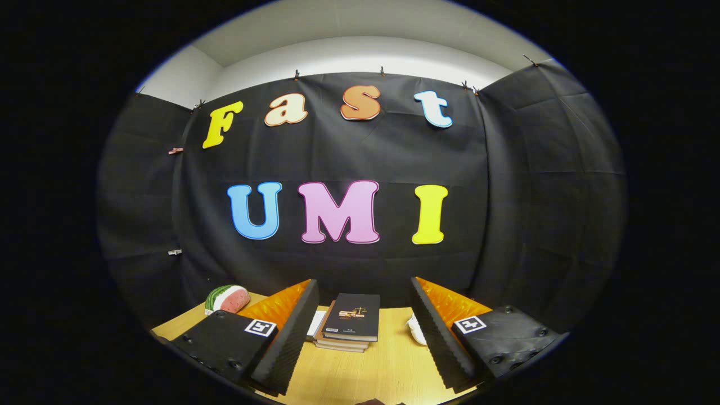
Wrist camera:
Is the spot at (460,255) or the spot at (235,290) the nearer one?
The spot at (235,290) is nearer.

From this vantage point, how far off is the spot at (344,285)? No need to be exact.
Estimated at 0.85 m.

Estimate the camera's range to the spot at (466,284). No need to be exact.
It's roughly 0.88 m from the lens.

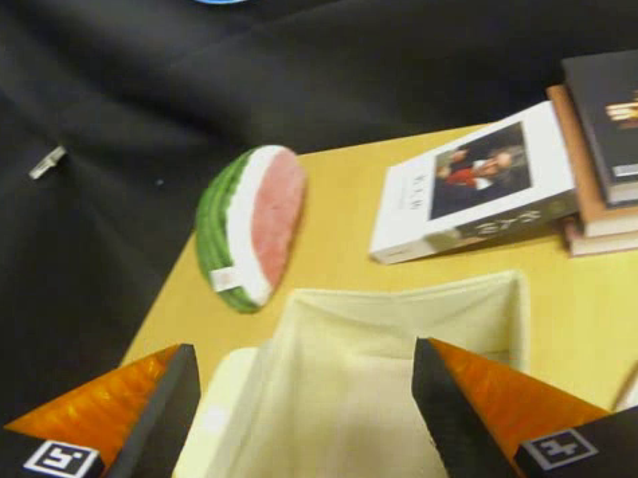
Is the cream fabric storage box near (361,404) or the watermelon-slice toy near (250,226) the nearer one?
The cream fabric storage box is nearer.

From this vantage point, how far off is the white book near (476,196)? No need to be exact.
Estimated at 0.49 m.

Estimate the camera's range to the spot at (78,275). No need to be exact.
It's roughly 1.03 m from the lens.

